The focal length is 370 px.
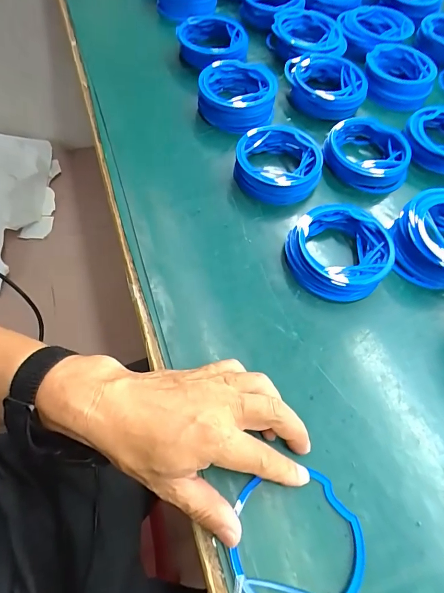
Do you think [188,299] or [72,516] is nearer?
[188,299]

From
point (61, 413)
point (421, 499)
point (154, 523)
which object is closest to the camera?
point (61, 413)

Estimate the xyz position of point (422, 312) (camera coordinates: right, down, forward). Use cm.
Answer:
(20.0, 1.6, 37.2)

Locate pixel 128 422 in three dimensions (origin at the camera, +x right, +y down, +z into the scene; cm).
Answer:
(-6.1, 8.2, 24.4)

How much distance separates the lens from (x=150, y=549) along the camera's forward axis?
585 millimetres

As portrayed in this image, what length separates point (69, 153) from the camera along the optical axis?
1.537 m

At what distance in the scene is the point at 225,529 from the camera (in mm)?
251

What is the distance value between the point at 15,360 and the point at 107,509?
0.261 m

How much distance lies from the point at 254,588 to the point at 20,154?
4.618 ft

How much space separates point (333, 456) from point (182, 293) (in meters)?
0.190

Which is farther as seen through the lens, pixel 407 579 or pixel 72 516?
pixel 72 516

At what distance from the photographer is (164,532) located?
931 mm

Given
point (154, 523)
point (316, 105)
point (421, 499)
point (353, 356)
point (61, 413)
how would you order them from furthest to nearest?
point (154, 523)
point (316, 105)
point (353, 356)
point (421, 499)
point (61, 413)

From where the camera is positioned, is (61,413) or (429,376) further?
(429,376)

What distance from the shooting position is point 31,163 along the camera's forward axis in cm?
128.2

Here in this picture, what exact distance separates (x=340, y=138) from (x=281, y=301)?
0.251m

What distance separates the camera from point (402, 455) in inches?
11.86

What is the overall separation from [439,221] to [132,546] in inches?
20.25

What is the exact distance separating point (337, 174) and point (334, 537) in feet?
1.282

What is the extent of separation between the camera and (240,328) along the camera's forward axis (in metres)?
0.340

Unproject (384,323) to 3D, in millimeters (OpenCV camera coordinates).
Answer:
(154, 26, 356)

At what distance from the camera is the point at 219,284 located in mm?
365

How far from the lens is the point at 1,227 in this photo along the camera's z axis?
120.6 centimetres
